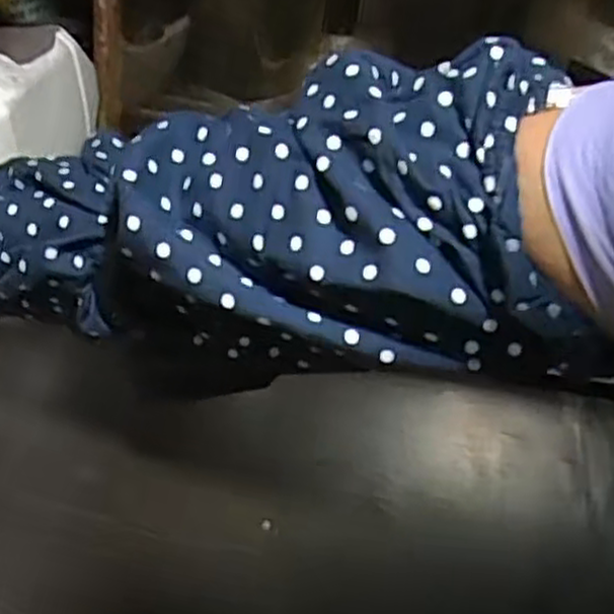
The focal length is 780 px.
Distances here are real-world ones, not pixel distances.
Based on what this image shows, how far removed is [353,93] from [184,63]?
0.513 m

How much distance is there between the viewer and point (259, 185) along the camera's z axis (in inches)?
10.58

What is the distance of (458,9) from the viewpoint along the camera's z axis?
683 millimetres

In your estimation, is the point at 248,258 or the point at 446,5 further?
the point at 446,5

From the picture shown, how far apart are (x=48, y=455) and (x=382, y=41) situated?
1.684 feet

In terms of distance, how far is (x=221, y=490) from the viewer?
0.433 m

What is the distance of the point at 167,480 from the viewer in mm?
438

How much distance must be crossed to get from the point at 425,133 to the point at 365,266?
0.159 ft

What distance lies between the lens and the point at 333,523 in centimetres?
41.9

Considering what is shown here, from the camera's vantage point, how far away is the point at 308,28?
30.68 inches

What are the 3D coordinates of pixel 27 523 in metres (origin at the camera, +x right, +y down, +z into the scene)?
(-0.144, 0.111, 0.404)

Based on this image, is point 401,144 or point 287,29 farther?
point 287,29

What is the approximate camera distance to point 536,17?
683mm

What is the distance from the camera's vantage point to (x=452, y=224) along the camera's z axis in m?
0.246

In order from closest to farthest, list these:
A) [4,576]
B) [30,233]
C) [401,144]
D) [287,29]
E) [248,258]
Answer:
[401,144] < [248,258] < [30,233] < [4,576] < [287,29]

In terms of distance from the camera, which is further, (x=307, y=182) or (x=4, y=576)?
(x=4, y=576)

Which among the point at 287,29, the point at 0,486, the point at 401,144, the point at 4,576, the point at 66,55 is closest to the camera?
the point at 401,144

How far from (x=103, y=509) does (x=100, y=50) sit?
47.3cm

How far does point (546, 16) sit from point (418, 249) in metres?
0.526

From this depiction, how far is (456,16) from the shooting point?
0.697 m

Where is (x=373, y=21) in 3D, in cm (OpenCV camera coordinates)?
(6.1, -26.5, 72.4)

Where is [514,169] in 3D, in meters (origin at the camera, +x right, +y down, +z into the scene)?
(0.062, -0.041, 0.237)

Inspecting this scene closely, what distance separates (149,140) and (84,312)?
0.273 feet
